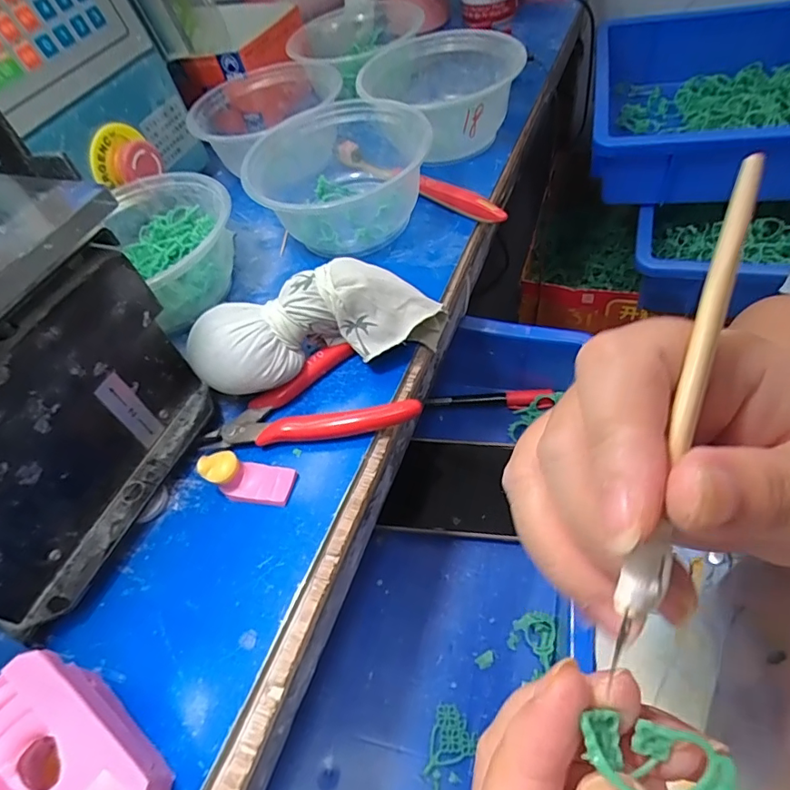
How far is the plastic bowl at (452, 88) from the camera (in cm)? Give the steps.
Endpoints: (358, 73), (520, 73)
True size ≈ 13.8 cm
Size in the image = 520 - 358 = 162 px
Focal length ≈ 510 px
Distance = focal length * true size / size in the image = 510 * 13.8 / 162 = 43.4 cm
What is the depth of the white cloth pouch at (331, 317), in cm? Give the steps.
Endpoints: (189, 366), (440, 303)
True size ≈ 15.2 cm
Size in the image = sqrt((440 - 189)^2 + (366 - 303)^2) = 259 px
Distance = focal length * true size / size in the image = 510 * 15.2 / 259 = 29.9 cm
